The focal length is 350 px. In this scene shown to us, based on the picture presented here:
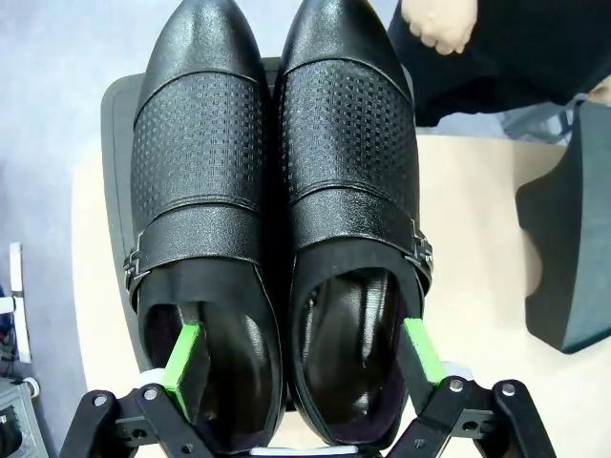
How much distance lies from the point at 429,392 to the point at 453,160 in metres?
0.30

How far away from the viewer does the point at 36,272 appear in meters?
1.12

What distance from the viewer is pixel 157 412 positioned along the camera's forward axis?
8.3 cm

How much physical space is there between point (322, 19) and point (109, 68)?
57.97 inches

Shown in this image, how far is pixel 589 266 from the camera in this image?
0.834 ft

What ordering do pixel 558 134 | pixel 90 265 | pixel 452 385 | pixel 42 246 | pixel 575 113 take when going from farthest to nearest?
pixel 558 134
pixel 42 246
pixel 90 265
pixel 575 113
pixel 452 385

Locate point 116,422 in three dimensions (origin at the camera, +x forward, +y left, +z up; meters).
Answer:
(0.082, 0.056, -0.056)

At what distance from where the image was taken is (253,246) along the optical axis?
135 millimetres

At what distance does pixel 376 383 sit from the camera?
15.0 centimetres

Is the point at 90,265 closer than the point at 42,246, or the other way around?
the point at 90,265

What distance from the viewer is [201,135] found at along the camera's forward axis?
0.469 ft

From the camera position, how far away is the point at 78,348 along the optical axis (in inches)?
44.32

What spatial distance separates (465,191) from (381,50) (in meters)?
0.22

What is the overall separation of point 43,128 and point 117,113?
1.46 meters

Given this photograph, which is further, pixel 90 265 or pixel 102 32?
pixel 102 32

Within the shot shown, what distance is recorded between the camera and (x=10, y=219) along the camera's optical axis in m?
1.12

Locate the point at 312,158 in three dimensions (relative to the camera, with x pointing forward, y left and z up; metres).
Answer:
(0.147, -0.003, 0.033)

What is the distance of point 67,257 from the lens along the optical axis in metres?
1.15

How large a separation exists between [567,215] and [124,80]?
0.39m

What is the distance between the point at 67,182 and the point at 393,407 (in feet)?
4.80

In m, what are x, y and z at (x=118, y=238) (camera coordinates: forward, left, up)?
(0.215, 0.128, -0.003)

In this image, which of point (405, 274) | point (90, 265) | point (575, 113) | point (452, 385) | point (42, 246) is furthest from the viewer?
point (42, 246)

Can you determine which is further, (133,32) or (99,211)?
(133,32)
